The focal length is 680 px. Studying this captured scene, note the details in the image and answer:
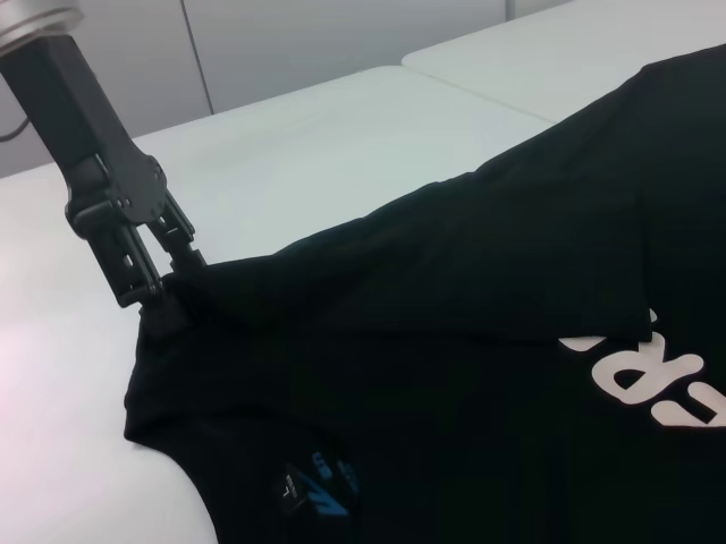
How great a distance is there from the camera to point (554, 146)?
536 mm

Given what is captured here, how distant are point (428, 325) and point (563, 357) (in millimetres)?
74

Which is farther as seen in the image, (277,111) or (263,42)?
(263,42)

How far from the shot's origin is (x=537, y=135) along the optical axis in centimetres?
55.4

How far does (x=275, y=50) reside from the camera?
2.808ft

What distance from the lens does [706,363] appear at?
0.32 meters

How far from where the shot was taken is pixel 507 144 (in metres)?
0.56

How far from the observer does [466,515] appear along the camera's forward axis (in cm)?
27.4

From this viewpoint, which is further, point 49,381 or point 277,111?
point 277,111

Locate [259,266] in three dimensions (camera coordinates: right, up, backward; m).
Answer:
(-0.065, 0.004, -0.403)

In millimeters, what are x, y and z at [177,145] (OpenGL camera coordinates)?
(-188, 125, -677)

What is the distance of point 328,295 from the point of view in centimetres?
41.0

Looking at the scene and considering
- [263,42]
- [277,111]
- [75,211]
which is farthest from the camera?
[263,42]

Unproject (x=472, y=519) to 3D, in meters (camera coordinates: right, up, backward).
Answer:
(0.040, -0.097, -0.271)

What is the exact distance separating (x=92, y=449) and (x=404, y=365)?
15.9 centimetres

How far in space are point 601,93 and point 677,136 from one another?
119 mm

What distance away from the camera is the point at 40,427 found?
0.36 meters

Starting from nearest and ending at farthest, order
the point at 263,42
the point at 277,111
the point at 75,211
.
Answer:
the point at 75,211 → the point at 277,111 → the point at 263,42

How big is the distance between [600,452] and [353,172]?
335 mm

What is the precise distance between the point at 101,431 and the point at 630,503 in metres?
0.25

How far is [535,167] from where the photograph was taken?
512 millimetres

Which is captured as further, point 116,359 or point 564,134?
point 564,134

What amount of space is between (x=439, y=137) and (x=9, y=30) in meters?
0.37
